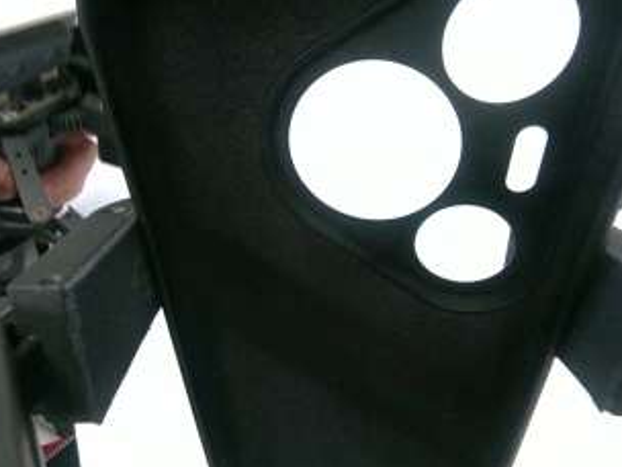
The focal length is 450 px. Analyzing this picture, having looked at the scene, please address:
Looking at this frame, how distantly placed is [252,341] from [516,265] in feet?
0.16

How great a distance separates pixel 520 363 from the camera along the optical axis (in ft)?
0.26

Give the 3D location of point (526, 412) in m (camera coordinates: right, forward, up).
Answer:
(0.041, 0.085, -0.034)

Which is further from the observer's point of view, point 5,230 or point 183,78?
point 5,230

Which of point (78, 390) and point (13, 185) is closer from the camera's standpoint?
point (78, 390)

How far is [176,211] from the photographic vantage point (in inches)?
2.99

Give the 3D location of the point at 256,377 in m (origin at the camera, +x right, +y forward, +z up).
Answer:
(-0.011, 0.089, -0.029)

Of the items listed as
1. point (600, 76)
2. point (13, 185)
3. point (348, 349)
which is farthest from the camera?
point (13, 185)

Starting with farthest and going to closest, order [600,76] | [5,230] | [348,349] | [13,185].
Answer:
[13,185]
[5,230]
[348,349]
[600,76]

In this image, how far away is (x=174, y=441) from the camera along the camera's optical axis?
249mm

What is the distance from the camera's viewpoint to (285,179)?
0.07m

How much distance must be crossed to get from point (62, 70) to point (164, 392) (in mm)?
188

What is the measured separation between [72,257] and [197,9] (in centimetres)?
4.2

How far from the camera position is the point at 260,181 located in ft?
0.24

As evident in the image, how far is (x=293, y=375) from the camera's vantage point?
0.289 feet

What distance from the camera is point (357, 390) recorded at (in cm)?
8.8

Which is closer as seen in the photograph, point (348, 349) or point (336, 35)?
point (336, 35)

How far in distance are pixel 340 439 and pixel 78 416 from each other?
5.3 cm

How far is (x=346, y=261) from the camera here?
0.07 m

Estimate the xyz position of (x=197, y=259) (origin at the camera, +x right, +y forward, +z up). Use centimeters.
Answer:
(-2.0, 7.9, -0.5)

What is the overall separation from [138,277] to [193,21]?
1.76 inches

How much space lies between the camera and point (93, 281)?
2.65 inches

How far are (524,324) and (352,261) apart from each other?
31 mm
